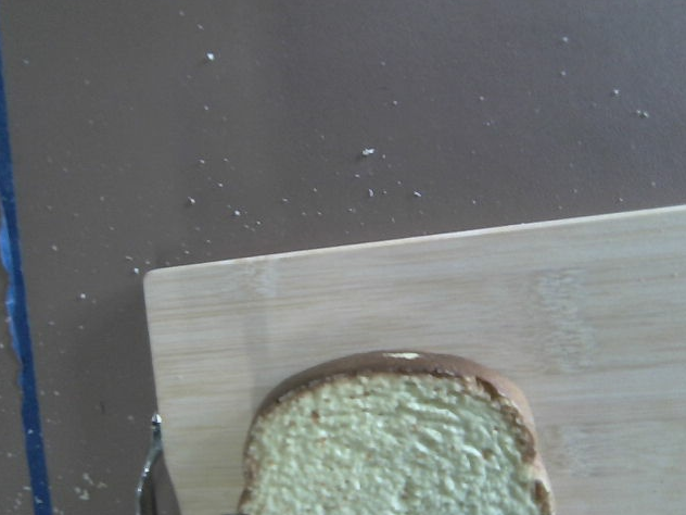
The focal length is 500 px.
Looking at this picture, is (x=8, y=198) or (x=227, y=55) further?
(x=8, y=198)

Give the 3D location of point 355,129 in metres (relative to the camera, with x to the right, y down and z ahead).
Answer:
(0.005, -0.053, 0.209)

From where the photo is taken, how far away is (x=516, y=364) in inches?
7.47

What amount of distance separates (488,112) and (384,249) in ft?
0.23

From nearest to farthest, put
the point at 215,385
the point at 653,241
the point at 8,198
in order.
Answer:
the point at 653,241 < the point at 215,385 < the point at 8,198

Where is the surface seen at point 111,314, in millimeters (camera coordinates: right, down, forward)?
(-107, 26, 232)

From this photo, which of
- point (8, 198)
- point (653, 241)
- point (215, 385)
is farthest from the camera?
point (8, 198)

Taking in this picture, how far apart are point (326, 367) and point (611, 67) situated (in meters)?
0.16

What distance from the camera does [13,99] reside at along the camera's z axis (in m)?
0.24

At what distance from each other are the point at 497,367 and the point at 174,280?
0.440ft

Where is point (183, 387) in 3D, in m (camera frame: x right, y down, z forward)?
(-0.066, 0.054, 0.210)

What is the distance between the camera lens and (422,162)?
0.20 m

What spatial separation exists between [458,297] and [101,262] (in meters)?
0.16

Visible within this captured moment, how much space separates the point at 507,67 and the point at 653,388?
133mm

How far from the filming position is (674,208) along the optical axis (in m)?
0.18

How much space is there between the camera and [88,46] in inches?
8.99

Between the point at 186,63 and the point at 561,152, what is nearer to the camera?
the point at 561,152

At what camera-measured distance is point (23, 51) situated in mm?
234

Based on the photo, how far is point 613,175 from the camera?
19.2 cm

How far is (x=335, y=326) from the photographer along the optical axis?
0.20 metres

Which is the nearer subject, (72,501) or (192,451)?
(192,451)

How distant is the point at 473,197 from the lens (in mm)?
201

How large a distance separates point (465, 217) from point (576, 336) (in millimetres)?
61
